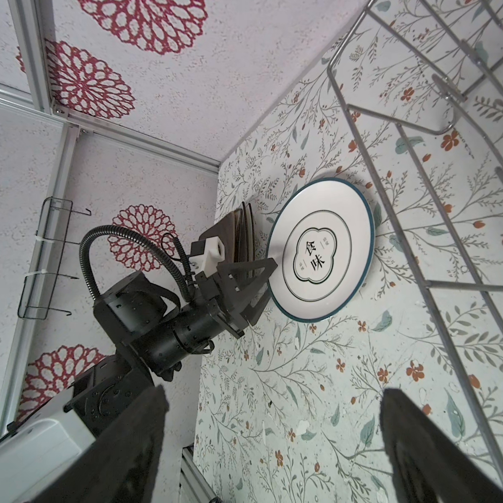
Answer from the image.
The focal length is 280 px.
With the gripper as reference, the round white plate at <323, 231> sits to the right.
The along-axis distance from the fingertips to the round white plate at <323, 231> works out to 296 mm.
